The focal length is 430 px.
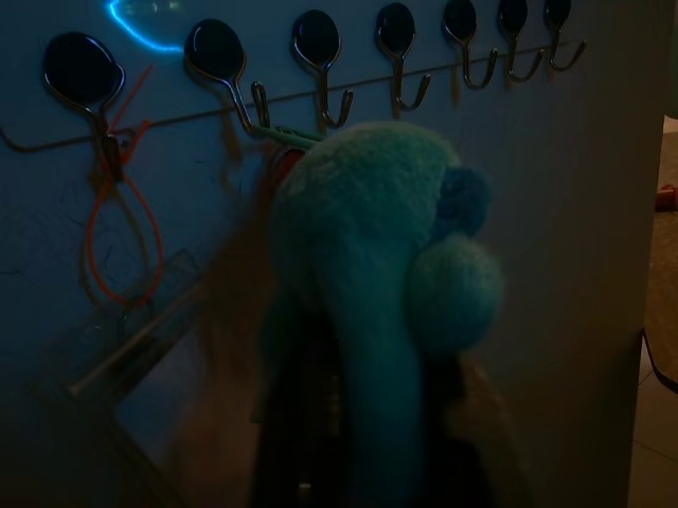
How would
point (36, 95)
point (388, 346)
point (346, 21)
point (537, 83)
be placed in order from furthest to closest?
point (537, 83), point (346, 21), point (36, 95), point (388, 346)

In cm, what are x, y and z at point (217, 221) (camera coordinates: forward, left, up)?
(17.6, 5.0, 1.4)

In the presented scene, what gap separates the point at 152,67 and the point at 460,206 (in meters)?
0.124

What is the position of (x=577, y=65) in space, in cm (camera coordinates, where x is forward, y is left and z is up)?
(29.0, -16.5, 13.2)

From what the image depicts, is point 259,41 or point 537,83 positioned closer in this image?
point 259,41

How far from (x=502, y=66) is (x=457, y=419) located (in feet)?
0.792

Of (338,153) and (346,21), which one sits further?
(346,21)

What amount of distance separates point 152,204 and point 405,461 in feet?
0.438

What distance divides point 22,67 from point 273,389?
129 millimetres

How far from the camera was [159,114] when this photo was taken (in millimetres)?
154

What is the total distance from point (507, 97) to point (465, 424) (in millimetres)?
244

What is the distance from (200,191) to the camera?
169 millimetres

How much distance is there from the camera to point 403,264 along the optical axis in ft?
0.256

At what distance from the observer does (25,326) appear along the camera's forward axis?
14.6cm

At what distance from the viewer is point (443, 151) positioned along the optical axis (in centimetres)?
9.2

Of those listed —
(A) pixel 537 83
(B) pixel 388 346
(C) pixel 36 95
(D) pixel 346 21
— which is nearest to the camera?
(B) pixel 388 346

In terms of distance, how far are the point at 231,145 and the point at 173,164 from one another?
0.96 inches

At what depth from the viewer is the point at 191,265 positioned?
0.571ft

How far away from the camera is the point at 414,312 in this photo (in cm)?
7.4

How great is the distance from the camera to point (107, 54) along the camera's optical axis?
139mm

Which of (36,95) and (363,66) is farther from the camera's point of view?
(363,66)

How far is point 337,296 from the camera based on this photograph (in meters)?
0.077

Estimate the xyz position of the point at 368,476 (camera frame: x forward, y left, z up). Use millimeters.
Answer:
(69, -5, -36)
